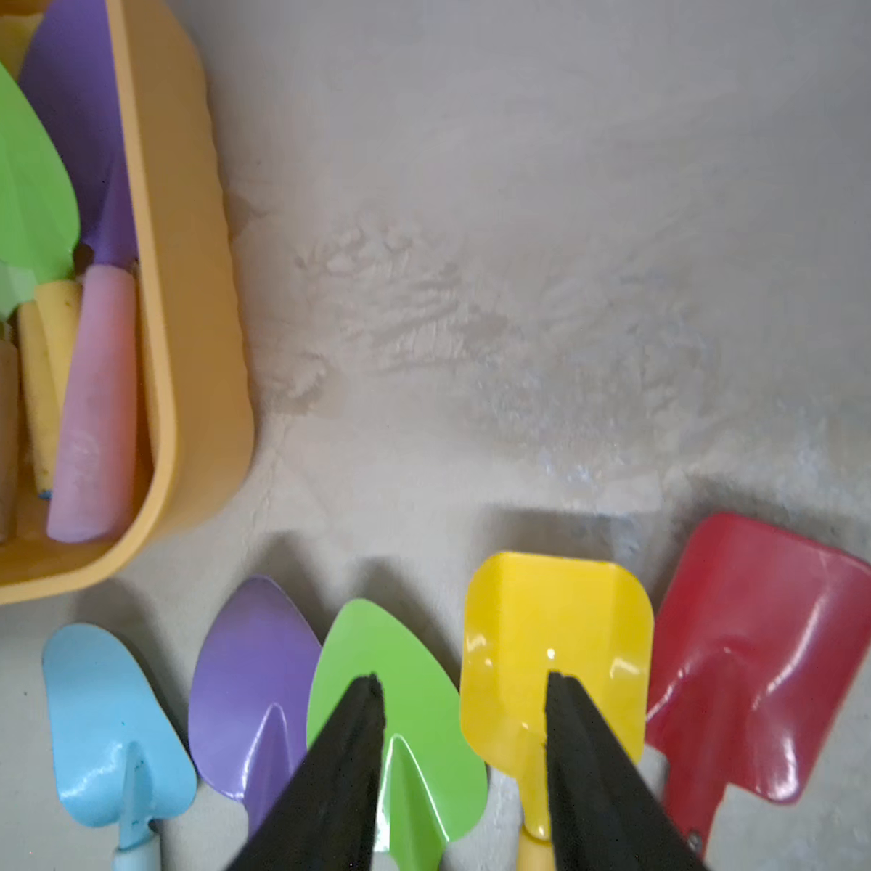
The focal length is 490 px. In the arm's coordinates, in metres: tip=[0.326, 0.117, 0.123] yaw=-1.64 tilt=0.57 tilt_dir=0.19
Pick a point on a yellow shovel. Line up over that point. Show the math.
Yellow shovel: at (554, 615)
Where the gripper would land: (504, 595)
Offset right in the picture ≈ 0.019 m
Offset up in the picture ≈ -0.007 m
Picture right, in the arm's axes = (cos(yaw), sin(yaw)) = (cos(-1.64), sin(-1.64)) = (-0.069, -0.998)
Picture up, in the arm's axes = (-sin(yaw), cos(yaw)) = (0.998, -0.069)
Move = offset right × picture right + offset up × picture up = 0.019 × (-0.069, -0.998) + (-0.007) × (0.998, -0.069) = (-0.008, -0.018) m
Target = tip + move = (0.326, 0.117) + (-0.008, -0.018) = (0.318, 0.099) m
Distance to move = √((-0.008)² + (-0.018)²) = 0.01970 m
Lined up already (within 0.02 m)? 0.01970 < 0.02, so yes
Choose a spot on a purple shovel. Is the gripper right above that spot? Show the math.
Purple shovel: at (254, 673)
Where the gripper would land: (504, 595)
Offset right in the picture ≈ -0.109 m
Offset up in the picture ≈ -0.038 m
Picture right, in the arm's axes = (cos(yaw), sin(yaw)) = (cos(-1.64), sin(-1.64)) = (-0.069, -0.998)
Picture up, in the arm's axes = (-sin(yaw), cos(yaw)) = (0.998, -0.069)
Move = offset right × picture right + offset up × picture up = -0.109 × (-0.069, -0.998) + (-0.038) × (0.998, -0.069) = (-0.030, 0.111) m
Target = tip + move = (0.326, 0.117) + (-0.030, 0.111) = (0.296, 0.228) m
Distance to move = √((-0.030)² + 0.111²) = 0.115 m
Lined up (within 0.02 m)? 0.115 ≥ 0.02, so no
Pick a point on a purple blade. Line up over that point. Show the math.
Purple blade: at (70, 70)
Where the gripper would land: (504, 595)
Offset right in the picture ≈ -0.177 m
Offset up in the picture ≈ 0.197 m
Picture right, in the arm's axes = (cos(yaw), sin(yaw)) = (cos(-1.64), sin(-1.64)) = (-0.069, -0.998)
Picture up, in the arm's axes = (-sin(yaw), cos(yaw)) = (0.998, -0.069)
Move = offset right × picture right + offset up × picture up = -0.177 × (-0.069, -0.998) + 0.197 × (0.998, -0.069) = (0.209, 0.163) m
Target = tip + move = (0.326, 0.117) + (0.209, 0.163) = (0.535, 0.280) m
Distance to move = √(0.209² + 0.163²) = 0.265 m
Lined up already (within 0.02 m)? 0.265 ≥ 0.02, so no
